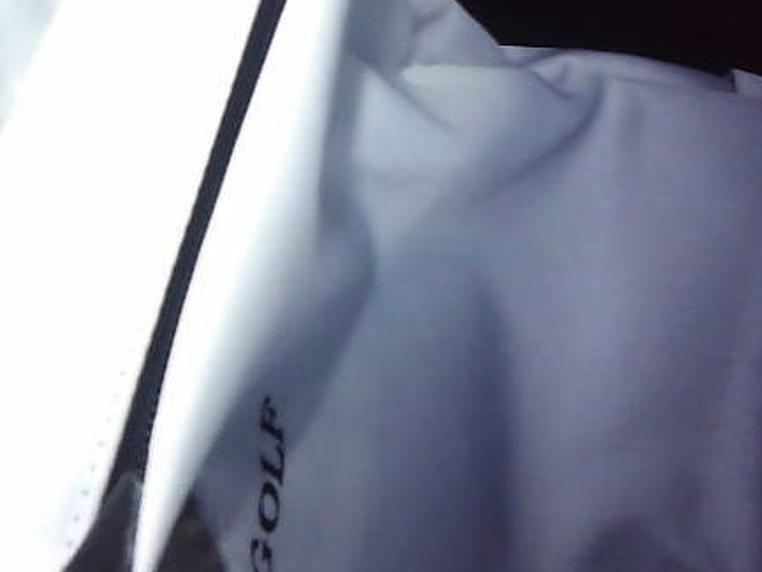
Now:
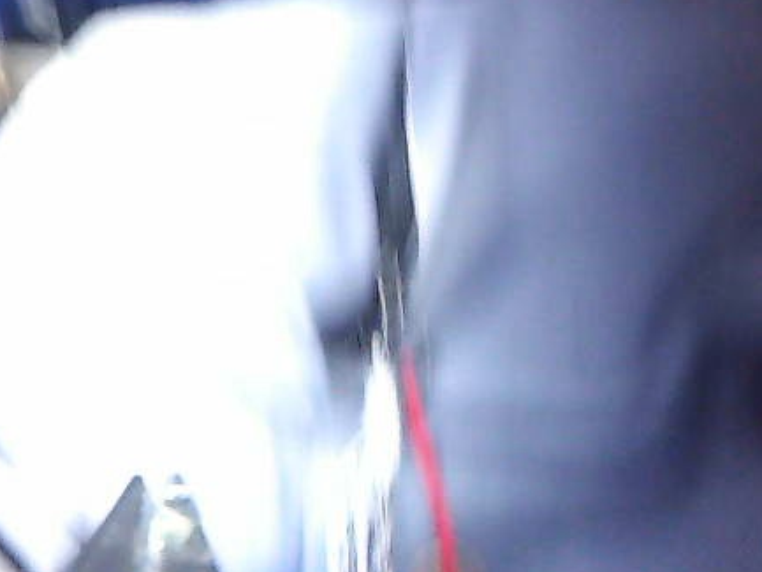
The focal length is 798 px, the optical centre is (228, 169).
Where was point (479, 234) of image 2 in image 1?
out of view
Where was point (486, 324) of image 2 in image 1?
out of view
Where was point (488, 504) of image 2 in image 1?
out of view
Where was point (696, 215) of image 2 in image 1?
out of view
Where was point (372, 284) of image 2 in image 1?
out of view
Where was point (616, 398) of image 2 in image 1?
out of view
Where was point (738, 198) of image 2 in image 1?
out of view
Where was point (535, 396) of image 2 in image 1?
out of view
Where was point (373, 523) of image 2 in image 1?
out of view
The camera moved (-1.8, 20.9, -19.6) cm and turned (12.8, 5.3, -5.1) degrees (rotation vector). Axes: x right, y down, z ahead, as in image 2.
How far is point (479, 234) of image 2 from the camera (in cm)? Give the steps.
Match in image 1: out of view, so can't triangulate
Depth ≈ 28.8 cm
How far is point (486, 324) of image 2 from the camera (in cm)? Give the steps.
Match in image 1: out of view, so can't triangulate
Depth ≈ 26.3 cm
